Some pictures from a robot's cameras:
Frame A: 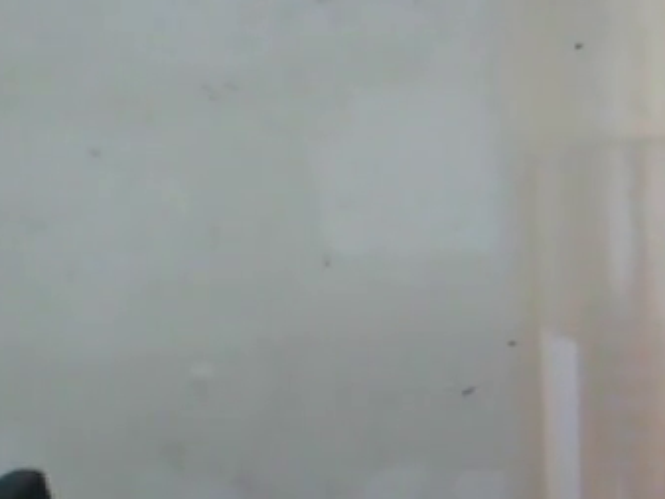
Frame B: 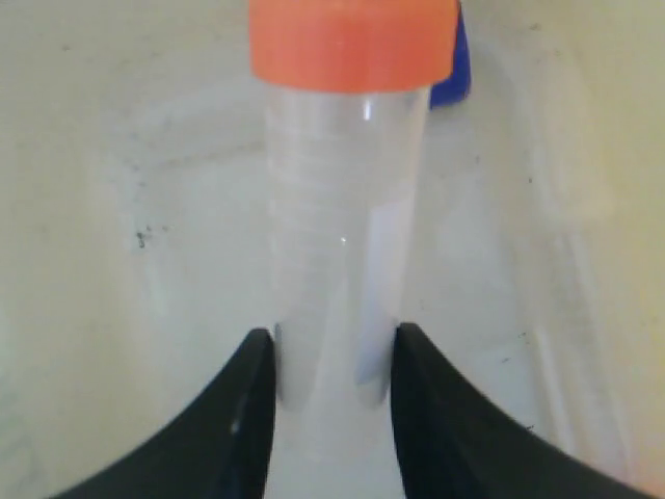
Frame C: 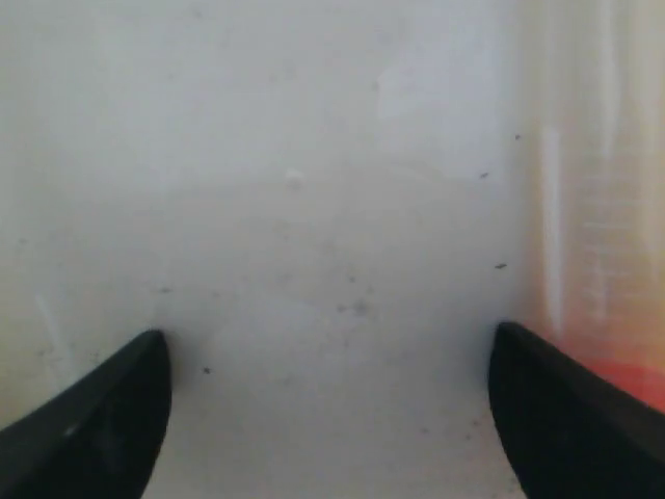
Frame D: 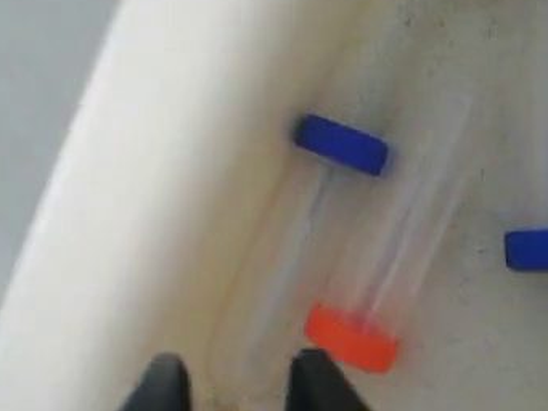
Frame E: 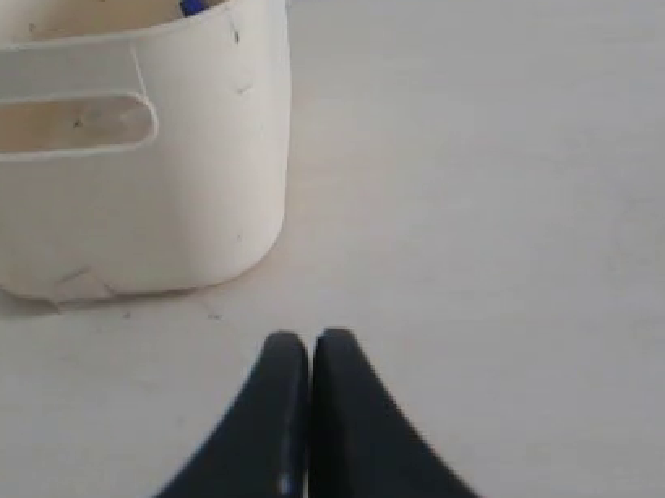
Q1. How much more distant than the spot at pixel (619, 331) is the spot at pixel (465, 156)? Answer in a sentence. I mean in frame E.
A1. Along the optical axis, the spot at pixel (465, 156) is offset behind the spot at pixel (619, 331) by 10 centimeters.

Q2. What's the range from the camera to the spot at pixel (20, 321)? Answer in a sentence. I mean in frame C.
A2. The spot at pixel (20, 321) appears at a camera distance of 12 centimeters.

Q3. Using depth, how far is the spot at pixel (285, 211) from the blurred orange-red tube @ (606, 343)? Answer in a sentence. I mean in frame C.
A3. The estimated distance from the blurred orange-red tube @ (606, 343) to the spot at pixel (285, 211) is 8 centimeters.

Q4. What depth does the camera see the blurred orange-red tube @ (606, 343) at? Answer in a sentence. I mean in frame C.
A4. The camera is separated from the blurred orange-red tube @ (606, 343) by 12 centimeters.

